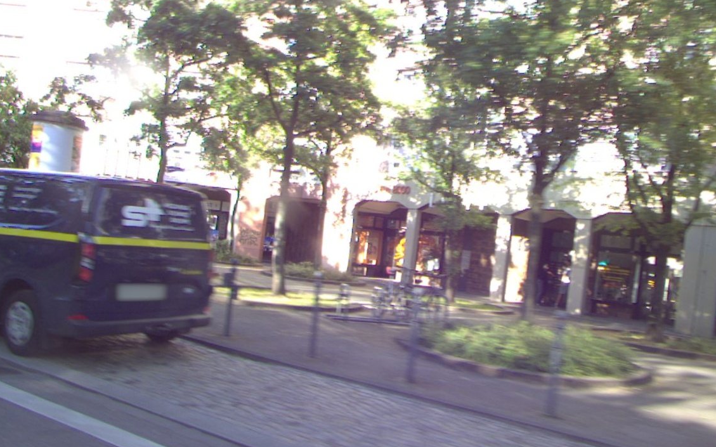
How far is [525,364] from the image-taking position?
8276 mm

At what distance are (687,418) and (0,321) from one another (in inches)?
303

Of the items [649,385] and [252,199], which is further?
[252,199]

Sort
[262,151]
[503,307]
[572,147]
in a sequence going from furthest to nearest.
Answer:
[262,151] → [503,307] → [572,147]

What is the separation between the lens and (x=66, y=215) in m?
6.63

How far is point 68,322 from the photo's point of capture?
6.42 meters

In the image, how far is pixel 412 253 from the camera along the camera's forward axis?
25.8 meters

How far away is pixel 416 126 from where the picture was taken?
10.8 metres

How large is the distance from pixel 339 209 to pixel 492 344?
69.0ft

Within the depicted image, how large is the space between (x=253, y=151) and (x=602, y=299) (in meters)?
14.0

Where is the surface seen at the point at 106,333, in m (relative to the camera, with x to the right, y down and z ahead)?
(-2.55, 1.09, 6.55)

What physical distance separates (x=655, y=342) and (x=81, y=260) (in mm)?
12781

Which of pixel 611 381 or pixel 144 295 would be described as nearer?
pixel 144 295

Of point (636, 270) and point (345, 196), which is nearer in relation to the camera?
point (636, 270)

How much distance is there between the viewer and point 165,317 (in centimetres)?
716

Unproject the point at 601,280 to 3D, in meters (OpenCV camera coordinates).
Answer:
(9.31, 2.08, 23.21)

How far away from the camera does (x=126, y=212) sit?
6818mm

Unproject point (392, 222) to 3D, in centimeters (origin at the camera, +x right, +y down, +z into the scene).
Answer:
(210, -5, 3663)

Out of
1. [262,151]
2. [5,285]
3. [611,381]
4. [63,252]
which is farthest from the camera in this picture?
[262,151]

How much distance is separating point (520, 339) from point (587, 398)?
1.69 meters

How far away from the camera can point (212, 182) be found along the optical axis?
32439mm

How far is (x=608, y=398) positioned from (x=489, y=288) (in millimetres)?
18459

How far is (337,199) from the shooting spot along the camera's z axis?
2945cm
